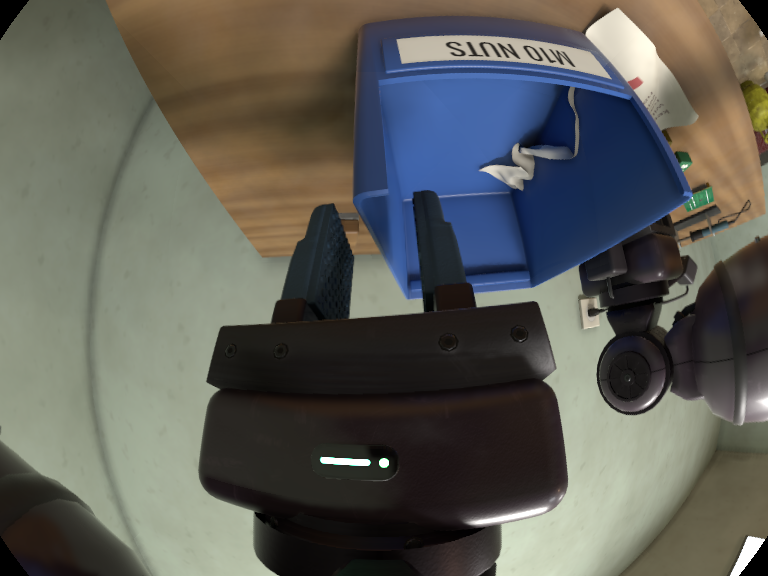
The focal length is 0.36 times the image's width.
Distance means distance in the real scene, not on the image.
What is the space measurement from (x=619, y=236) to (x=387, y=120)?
0.184 meters

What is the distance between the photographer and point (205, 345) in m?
0.457

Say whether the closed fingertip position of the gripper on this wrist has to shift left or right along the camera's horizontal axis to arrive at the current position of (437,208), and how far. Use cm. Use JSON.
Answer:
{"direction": "right", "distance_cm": 2.2}

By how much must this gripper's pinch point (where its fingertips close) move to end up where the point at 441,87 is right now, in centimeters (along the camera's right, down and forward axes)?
(4.2, -11.1, 2.5)

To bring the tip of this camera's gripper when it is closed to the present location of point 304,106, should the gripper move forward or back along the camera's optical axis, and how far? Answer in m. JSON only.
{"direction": "forward", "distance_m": 0.039}

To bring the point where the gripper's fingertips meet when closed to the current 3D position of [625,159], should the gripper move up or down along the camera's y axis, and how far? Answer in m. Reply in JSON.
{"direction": "up", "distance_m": 0.044}

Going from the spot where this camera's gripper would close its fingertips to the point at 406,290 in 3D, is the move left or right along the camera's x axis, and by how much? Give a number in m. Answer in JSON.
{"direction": "right", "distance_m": 0.025}

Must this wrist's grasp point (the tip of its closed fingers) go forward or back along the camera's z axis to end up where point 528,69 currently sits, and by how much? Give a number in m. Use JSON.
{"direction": "back", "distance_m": 0.049}

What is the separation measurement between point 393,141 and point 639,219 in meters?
0.195

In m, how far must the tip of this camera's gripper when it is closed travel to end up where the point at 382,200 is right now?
0.017

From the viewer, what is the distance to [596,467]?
0.555 m

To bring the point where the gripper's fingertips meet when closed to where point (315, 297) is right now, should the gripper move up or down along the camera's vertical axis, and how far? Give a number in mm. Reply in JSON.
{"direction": "down", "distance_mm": 31}

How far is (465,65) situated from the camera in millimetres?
83

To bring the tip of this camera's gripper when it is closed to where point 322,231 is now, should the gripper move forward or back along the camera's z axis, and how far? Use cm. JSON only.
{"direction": "back", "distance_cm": 2.4}

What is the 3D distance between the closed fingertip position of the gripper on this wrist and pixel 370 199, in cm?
3.0

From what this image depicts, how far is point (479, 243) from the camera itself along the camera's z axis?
0.301 m

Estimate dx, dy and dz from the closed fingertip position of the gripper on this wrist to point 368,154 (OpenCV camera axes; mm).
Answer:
(-3, -14, -48)

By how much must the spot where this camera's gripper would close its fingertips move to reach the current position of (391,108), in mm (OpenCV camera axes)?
(7, -105, 46)

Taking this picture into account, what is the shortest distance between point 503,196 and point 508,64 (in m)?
0.244

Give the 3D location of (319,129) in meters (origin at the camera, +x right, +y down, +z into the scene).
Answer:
(-0.053, -0.129, 0.195)
